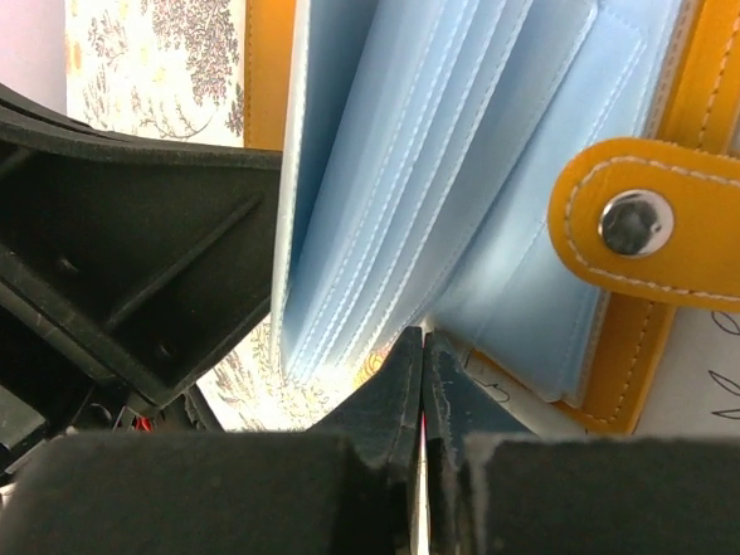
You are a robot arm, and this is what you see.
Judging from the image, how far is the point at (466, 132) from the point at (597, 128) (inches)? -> About 1.0 in, straight-line.
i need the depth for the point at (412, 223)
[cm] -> The camera is 11.0 cm from the point at (412, 223).
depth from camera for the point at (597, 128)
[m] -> 0.098 m from the camera.
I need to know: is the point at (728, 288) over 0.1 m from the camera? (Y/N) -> N
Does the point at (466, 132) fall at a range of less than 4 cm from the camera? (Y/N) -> N
